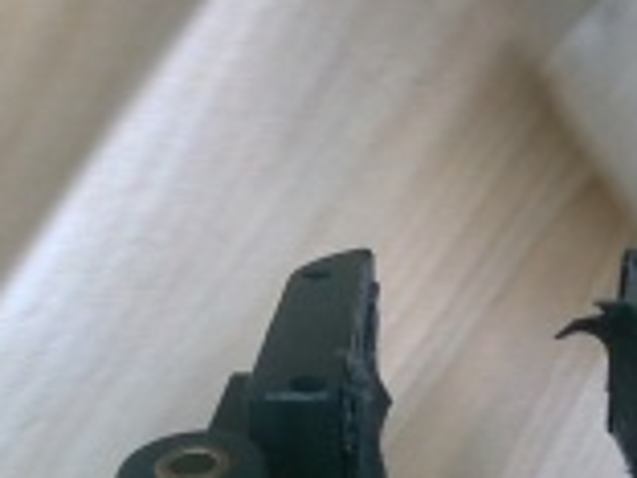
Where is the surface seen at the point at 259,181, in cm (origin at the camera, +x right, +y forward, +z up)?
(-0.9, 15.5, 0.9)

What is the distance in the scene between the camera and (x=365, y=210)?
0.500ft

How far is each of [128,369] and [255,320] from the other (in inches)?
0.85

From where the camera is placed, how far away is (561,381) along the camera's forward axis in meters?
0.141

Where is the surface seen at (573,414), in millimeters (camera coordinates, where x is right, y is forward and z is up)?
(42, 139, -29)

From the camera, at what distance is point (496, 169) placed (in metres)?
0.154

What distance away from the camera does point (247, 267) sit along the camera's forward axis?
15.0 cm

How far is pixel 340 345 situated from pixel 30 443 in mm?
80

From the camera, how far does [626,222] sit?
0.150 m

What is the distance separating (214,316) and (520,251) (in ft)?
0.172

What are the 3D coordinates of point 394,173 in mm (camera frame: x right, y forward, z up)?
(14, 155, 11)

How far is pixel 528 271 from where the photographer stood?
0.484ft

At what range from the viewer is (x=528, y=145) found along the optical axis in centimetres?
15.6

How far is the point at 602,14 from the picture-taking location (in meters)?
0.117

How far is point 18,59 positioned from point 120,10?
0.020m

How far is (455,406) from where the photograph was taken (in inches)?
5.53

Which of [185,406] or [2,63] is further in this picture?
[2,63]

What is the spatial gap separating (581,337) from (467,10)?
6.4 centimetres
